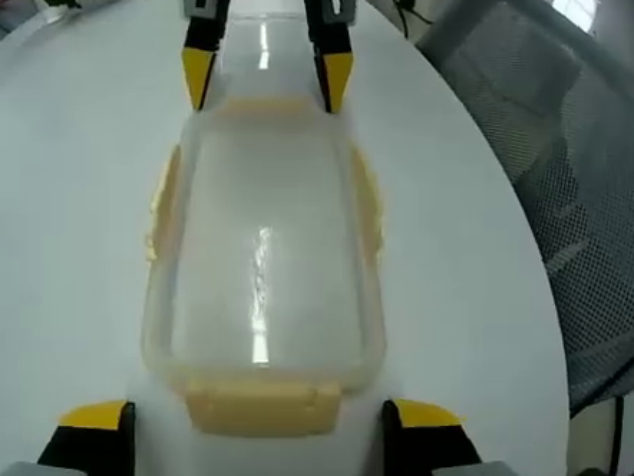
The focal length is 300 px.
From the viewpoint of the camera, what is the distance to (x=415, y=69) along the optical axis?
284 millimetres

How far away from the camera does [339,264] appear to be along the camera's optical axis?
0.151 metres

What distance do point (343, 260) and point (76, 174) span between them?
18.8 cm

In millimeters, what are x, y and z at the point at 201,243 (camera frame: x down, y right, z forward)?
(2, -58, 146)

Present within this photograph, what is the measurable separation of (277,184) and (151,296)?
3.62 inches

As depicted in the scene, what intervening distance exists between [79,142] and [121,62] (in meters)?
0.144

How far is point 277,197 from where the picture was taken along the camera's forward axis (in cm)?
16.6

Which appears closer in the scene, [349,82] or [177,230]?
[177,230]

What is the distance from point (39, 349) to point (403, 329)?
7.54 inches

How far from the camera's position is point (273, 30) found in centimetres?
29.6

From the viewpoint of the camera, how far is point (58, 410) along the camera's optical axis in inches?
3.49

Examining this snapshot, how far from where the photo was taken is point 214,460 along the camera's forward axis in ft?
0.316

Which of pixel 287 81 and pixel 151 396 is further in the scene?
pixel 287 81

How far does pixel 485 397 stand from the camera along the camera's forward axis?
0.409 feet

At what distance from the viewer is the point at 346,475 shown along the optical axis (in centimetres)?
10.1

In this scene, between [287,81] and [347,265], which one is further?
[287,81]

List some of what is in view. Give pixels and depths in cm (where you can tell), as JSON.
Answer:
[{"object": "end latch", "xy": [261, 407], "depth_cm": 10.4}, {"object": "mesh chair", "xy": [595, 189]}]

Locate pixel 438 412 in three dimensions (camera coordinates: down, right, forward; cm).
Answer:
(6.2, 4.7, 9.2)
